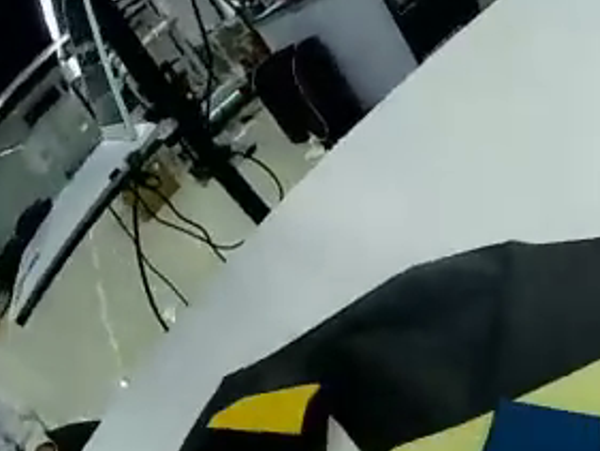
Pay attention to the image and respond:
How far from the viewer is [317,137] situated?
2303 millimetres

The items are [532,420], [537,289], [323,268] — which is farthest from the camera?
[323,268]

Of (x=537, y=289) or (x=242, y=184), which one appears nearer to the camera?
(x=537, y=289)

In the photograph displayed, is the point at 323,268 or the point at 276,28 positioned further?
the point at 276,28

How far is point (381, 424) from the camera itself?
20.4 centimetres

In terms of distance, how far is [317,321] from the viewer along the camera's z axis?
294 millimetres

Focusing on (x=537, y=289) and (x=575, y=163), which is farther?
(x=575, y=163)

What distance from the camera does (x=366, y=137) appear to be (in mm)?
443

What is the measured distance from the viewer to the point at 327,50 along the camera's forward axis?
85.48 inches

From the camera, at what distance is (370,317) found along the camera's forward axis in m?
0.24

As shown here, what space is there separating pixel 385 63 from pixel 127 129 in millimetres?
1719

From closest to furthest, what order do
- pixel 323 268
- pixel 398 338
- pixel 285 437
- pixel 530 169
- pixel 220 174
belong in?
pixel 285 437 < pixel 398 338 < pixel 530 169 < pixel 323 268 < pixel 220 174

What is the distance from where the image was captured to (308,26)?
213.8 centimetres

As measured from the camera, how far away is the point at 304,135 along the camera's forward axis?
7.812 ft

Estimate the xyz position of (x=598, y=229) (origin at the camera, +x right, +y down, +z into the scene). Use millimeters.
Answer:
(154, 4, 197)

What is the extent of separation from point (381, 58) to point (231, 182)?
4.918 ft

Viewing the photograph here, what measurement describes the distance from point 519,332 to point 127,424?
0.34 meters

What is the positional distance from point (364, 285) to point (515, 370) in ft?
0.42

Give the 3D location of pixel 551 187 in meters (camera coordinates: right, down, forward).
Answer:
(0.151, -0.023, 0.240)

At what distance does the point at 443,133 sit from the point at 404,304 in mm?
185

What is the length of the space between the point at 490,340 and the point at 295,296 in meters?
0.16

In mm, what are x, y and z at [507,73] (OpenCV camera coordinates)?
(188, -143, 370)

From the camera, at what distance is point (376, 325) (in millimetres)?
237
